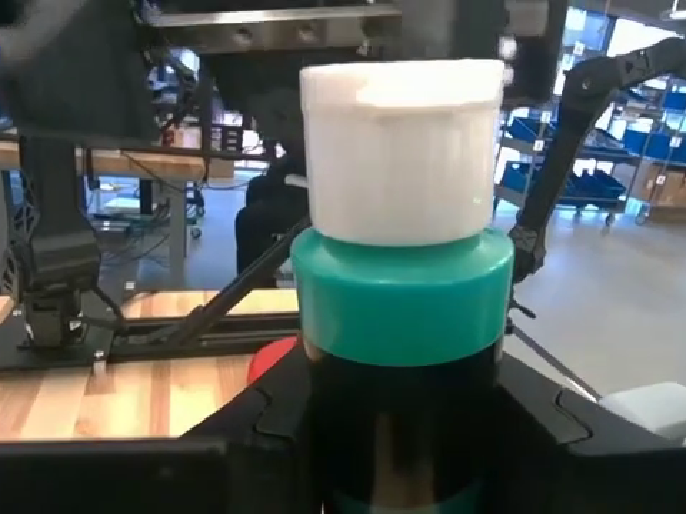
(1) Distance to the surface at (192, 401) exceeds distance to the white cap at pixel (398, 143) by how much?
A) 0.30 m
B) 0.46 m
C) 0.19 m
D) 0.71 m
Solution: B) 0.46 m
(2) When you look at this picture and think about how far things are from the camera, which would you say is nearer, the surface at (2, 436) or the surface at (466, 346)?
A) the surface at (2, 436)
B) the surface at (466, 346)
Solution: B) the surface at (466, 346)
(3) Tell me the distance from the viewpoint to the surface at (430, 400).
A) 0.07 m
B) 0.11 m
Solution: A) 0.07 m
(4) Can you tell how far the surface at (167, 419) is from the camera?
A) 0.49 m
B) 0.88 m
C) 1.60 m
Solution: A) 0.49 m
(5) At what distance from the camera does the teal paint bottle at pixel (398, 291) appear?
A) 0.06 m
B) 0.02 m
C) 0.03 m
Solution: A) 0.06 m
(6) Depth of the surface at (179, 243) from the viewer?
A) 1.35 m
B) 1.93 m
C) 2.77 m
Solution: B) 1.93 m
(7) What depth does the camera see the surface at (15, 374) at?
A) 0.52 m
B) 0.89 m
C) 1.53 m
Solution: A) 0.52 m
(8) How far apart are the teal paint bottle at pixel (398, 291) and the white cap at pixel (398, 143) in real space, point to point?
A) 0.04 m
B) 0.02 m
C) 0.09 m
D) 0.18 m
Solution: B) 0.02 m
